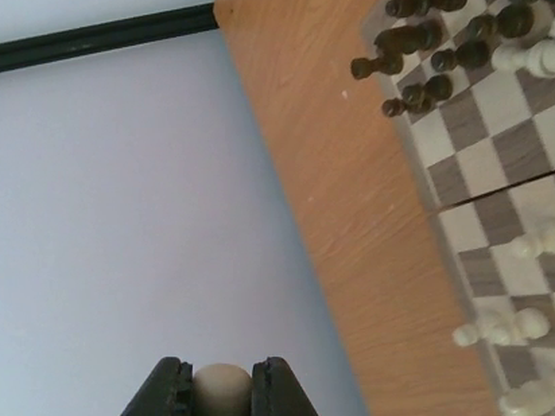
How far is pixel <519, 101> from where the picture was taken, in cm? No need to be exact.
27 centimetres.

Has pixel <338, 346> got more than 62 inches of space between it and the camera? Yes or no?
no

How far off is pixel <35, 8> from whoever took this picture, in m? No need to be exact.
0.66 metres, roughly.

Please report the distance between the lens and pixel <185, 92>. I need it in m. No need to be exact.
Approximately 0.76 metres.

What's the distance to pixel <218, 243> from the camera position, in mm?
Close to 693 millimetres.

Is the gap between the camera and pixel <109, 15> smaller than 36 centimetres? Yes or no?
no

